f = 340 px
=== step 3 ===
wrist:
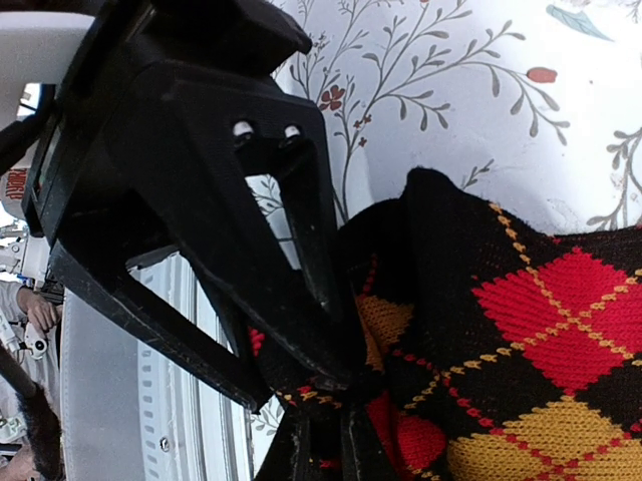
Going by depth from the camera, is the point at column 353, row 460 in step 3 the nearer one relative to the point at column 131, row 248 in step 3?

yep

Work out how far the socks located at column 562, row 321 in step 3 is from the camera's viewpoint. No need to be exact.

around 7 centimeters

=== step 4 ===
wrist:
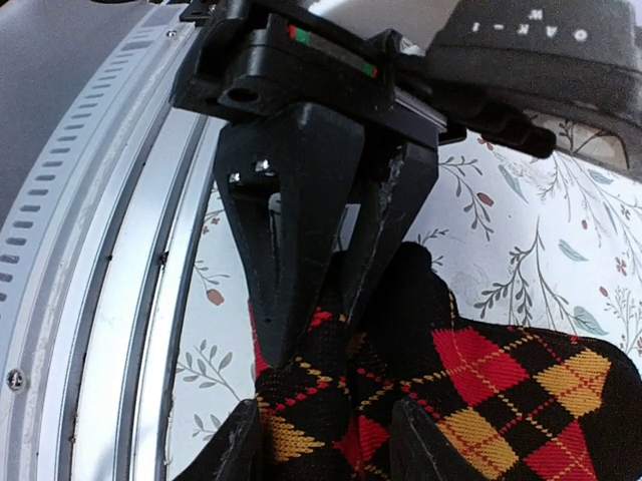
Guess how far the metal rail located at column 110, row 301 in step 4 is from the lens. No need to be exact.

around 13 centimeters

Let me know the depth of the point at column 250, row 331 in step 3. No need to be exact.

around 11 centimeters

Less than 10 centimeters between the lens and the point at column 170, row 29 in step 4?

nope

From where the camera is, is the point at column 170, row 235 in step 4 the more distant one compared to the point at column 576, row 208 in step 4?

nope

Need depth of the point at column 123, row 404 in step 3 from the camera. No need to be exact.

around 23 centimeters

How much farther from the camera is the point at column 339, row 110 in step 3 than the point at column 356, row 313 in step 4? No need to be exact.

4 centimeters

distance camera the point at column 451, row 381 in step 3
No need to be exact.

around 7 centimeters

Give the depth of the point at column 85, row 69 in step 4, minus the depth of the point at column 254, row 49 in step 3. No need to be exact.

14 centimeters

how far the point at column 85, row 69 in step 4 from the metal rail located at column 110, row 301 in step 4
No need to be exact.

around 21 centimeters

